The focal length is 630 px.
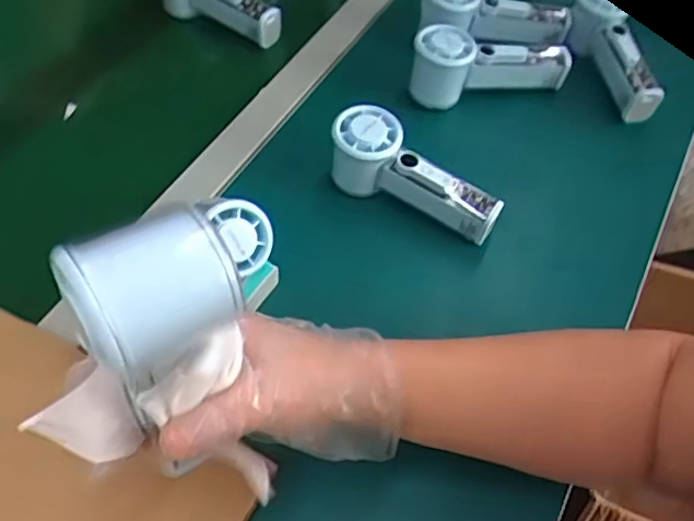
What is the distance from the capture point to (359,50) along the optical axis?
654mm

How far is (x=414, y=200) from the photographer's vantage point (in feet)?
1.717

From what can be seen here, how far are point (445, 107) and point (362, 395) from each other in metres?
0.383

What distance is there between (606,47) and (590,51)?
0.048 ft

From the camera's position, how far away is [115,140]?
0.935 meters

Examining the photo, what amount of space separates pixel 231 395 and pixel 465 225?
281 millimetres

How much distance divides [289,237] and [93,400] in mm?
320

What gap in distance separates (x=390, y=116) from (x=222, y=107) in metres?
0.338

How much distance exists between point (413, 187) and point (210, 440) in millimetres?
290

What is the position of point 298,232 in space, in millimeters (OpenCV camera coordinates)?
(-45, -26, 587)

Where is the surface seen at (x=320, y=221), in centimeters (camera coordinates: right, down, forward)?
(-2.4, -3.6, 57.6)

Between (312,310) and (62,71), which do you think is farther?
(62,71)

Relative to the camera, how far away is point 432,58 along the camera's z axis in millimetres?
566

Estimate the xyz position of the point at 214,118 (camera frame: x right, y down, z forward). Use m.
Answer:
(-0.167, -0.180, 0.803)

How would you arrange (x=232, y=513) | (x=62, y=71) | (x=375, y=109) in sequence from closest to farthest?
1. (x=232, y=513)
2. (x=375, y=109)
3. (x=62, y=71)

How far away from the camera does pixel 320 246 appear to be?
1.954 feet

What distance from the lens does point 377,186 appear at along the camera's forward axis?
0.534m

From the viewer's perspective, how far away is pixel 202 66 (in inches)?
29.20

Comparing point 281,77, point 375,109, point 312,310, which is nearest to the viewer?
point 375,109

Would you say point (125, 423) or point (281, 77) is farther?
point (281, 77)

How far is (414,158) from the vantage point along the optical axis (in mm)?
503

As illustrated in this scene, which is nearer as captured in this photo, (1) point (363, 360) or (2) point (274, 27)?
(1) point (363, 360)

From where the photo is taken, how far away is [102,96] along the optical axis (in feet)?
2.932
